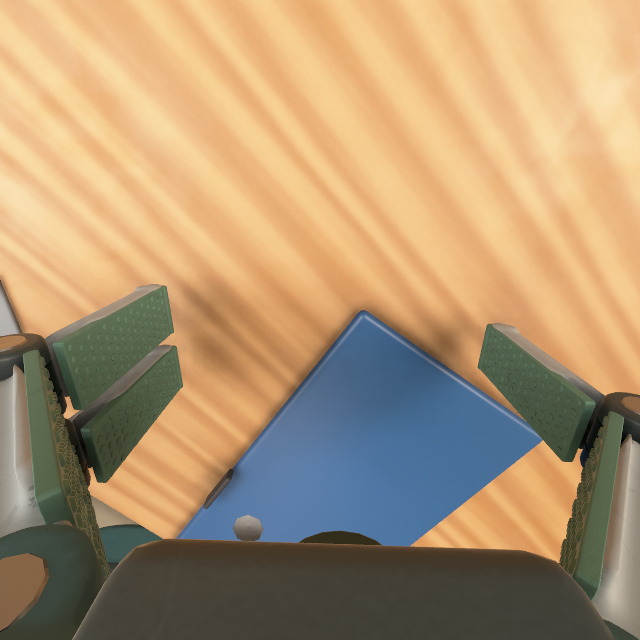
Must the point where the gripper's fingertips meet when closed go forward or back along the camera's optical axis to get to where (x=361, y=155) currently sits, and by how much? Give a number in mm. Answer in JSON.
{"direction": "back", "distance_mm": 19}

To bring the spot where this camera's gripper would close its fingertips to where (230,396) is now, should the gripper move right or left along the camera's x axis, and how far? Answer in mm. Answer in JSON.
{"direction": "left", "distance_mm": 62}

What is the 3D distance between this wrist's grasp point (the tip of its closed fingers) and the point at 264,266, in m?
0.054

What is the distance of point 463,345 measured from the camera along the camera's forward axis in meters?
0.192

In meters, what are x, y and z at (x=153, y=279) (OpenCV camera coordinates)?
(-0.093, -0.023, 0.182)

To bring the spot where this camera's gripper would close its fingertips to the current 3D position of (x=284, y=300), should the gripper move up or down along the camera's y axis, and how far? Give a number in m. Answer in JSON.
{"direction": "up", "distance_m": 0.023}

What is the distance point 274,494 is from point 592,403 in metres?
0.199

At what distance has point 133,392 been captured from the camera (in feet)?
0.461

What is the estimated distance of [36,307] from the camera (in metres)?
0.190

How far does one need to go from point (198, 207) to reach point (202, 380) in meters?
0.104

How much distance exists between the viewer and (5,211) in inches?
6.69

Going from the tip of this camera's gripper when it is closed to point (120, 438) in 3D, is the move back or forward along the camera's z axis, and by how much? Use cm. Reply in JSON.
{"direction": "back", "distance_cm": 4.4}

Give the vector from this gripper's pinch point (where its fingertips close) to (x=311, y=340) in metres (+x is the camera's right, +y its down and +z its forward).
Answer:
(-0.009, 0.000, 0.018)

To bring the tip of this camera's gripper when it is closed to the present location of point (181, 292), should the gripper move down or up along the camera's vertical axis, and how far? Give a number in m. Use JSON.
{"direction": "up", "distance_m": 0.028}

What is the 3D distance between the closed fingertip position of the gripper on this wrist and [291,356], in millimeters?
33

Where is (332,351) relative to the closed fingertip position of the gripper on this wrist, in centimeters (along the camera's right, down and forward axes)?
(0.3, 0.6, 1.3)

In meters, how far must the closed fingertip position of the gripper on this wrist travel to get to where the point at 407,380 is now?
0.056

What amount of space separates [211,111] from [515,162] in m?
0.145

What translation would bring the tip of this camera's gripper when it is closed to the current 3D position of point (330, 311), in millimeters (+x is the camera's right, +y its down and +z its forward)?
(2, -17, 11)

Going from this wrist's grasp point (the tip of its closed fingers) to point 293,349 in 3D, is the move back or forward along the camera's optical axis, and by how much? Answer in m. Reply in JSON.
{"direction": "forward", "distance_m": 0.021}
